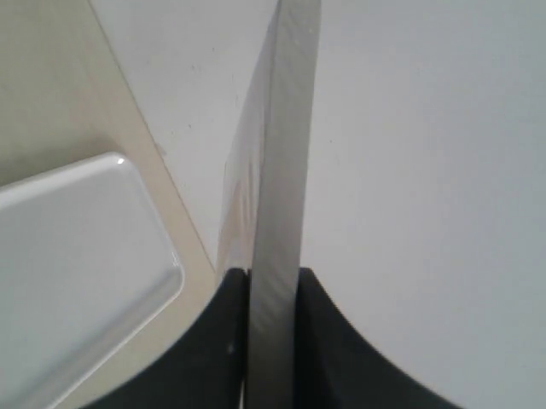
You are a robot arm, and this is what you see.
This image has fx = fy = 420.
What's the distance from my viewpoint to point (64, 175)? I need it in cm. Somewhere near 46 centimeters.
Camera distance of point (464, 118)? I need it in cm. 41 centimeters, roughly.
Is it point (407, 63) or point (181, 371) that's farther from the camera? That's point (407, 63).
Tell me the distance from the camera to point (150, 251). I need it in cm. Maybe 54 centimeters.
What's the range from the camera to point (346, 154)? I need it in cm. Looks like 47 centimeters.
